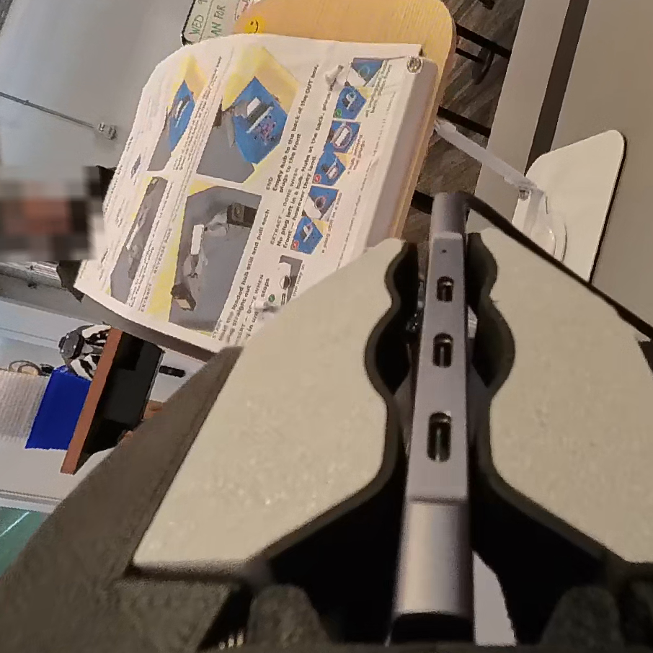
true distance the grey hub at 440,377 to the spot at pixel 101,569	47 mm.
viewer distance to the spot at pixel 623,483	66 mm.
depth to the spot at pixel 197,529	72 mm.
